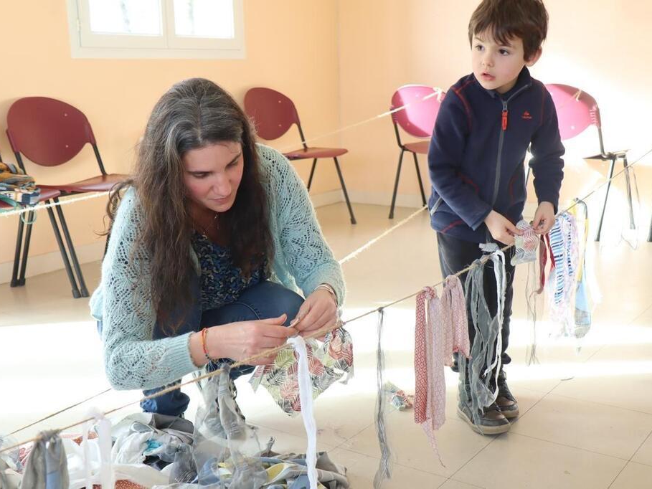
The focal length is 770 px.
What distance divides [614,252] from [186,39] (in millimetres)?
2691

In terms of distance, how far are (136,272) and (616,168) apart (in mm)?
3849

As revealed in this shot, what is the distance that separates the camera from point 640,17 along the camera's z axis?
455 centimetres

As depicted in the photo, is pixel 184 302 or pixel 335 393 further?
pixel 335 393

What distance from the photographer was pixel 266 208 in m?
1.83

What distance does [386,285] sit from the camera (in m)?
3.57

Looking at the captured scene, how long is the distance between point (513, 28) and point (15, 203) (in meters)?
2.20

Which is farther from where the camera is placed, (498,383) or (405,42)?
(405,42)

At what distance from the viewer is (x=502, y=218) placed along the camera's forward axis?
201 centimetres

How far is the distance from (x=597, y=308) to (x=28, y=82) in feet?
9.39

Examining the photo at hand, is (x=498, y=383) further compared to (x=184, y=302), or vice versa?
(x=498, y=383)

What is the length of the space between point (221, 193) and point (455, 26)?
4.00m

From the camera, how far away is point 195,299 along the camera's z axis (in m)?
1.79

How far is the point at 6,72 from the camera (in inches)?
146

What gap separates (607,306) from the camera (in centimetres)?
315

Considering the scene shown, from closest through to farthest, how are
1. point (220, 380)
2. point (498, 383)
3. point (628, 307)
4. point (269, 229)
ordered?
point (220, 380) < point (269, 229) < point (498, 383) < point (628, 307)

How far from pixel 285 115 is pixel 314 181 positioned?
0.71 metres

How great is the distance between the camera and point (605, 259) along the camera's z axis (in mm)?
3930

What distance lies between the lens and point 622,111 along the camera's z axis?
4.70 metres

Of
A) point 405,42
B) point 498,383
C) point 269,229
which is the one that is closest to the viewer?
point 269,229

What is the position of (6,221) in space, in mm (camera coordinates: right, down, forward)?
(-1570, -115, 3782)

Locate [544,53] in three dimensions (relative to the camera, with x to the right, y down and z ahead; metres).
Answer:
(1.38, -1.21, 4.88)

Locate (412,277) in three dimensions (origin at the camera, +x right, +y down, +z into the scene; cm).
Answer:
(41, 16, 369)
